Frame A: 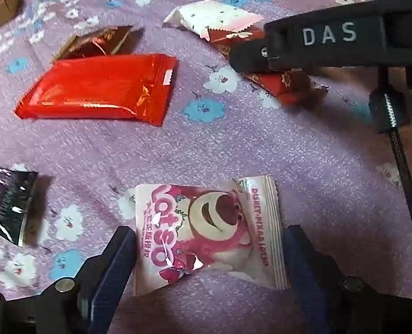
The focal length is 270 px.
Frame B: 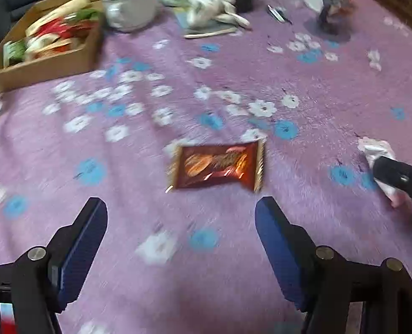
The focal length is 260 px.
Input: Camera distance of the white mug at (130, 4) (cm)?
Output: 31.7 centimetres
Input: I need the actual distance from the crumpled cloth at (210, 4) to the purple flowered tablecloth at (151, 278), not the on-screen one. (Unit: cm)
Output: 35.2 centimetres
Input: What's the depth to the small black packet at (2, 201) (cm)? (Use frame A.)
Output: 12.4 centimetres
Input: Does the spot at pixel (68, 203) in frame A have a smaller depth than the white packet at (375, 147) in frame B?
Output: Yep
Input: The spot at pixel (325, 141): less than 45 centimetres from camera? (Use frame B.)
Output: Yep
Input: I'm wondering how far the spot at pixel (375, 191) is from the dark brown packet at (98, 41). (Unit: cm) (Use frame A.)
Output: 21.7 centimetres
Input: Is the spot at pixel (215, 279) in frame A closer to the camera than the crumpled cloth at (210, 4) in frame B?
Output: Yep
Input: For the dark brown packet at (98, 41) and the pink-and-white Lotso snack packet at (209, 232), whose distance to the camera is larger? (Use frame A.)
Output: The dark brown packet
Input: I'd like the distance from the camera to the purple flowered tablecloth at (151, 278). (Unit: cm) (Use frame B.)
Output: 16.6 centimetres
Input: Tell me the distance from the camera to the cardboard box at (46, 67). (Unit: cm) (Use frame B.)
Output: 28.1 centimetres
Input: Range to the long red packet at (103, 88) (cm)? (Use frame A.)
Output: 16.3 centimetres
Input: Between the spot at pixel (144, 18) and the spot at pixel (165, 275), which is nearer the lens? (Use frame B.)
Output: The spot at pixel (165, 275)
